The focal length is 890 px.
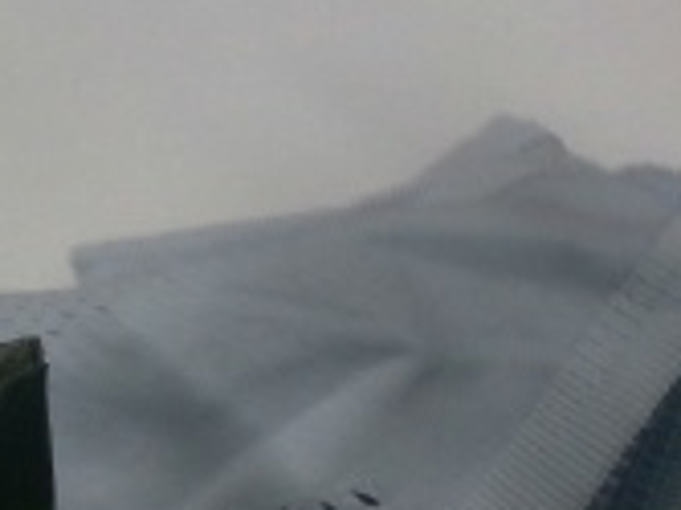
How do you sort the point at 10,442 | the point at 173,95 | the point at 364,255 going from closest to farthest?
the point at 10,442, the point at 364,255, the point at 173,95

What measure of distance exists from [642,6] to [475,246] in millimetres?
103

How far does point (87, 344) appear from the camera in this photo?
0.544 ft

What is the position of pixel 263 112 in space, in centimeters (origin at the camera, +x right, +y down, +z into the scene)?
(-1.8, -3.3, 21.2)

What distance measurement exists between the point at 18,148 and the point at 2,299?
47 mm

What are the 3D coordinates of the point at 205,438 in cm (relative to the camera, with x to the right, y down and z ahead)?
(-2.3, 3.1, 14.7)

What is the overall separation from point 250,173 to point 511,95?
62 millimetres

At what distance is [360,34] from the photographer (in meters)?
0.223

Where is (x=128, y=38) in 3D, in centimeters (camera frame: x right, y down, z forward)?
(-5.4, -5.4, 23.0)

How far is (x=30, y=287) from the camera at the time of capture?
19.2cm

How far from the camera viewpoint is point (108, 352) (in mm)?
164

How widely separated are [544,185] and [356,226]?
3.5 cm

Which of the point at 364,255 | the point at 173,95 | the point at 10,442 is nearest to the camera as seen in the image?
the point at 10,442

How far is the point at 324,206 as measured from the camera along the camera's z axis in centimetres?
19.6

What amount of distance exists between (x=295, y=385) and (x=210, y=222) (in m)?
0.059

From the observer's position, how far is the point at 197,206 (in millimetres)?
199

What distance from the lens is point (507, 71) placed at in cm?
21.2

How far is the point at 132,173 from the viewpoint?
206 millimetres

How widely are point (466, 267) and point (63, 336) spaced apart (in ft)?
0.256

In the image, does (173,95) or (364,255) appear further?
(173,95)

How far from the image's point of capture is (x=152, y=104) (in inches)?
8.55
